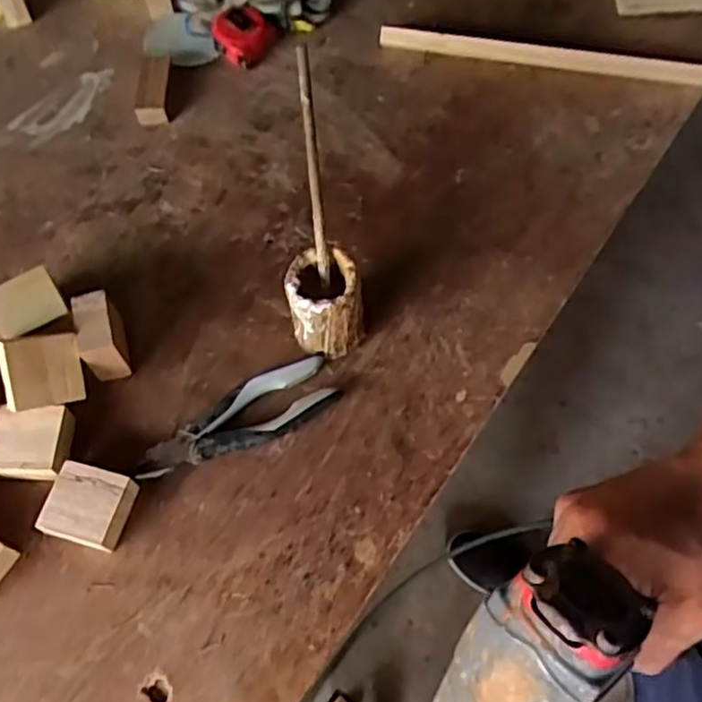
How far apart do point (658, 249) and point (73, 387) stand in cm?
115.1

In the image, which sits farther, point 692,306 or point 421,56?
point 692,306

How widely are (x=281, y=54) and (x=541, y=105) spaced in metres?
0.293

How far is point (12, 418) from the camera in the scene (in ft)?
1.929

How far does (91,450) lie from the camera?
0.605m

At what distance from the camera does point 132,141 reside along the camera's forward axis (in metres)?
0.752

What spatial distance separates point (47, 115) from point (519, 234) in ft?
1.750

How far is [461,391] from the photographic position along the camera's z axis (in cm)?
63.1

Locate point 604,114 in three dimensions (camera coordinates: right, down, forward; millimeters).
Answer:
(268, -249, 747)

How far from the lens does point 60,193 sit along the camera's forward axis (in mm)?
724

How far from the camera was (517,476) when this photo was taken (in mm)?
1299

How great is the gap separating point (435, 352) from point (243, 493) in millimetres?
218

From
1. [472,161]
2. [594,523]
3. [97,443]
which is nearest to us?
[594,523]

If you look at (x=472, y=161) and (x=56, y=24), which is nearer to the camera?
(x=472, y=161)

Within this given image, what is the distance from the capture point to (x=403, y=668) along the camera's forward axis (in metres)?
1.174

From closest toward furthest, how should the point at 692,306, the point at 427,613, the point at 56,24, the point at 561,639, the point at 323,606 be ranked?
the point at 561,639 < the point at 323,606 < the point at 56,24 < the point at 427,613 < the point at 692,306

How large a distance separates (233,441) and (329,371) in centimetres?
11.7

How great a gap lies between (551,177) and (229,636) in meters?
0.537

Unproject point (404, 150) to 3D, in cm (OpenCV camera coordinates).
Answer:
(5.6, -21.0, 74.0)

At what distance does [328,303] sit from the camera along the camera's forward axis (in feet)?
1.880

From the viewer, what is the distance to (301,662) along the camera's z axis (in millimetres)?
524

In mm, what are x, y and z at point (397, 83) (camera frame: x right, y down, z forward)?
(51, -295, 781)

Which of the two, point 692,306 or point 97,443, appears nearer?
point 97,443
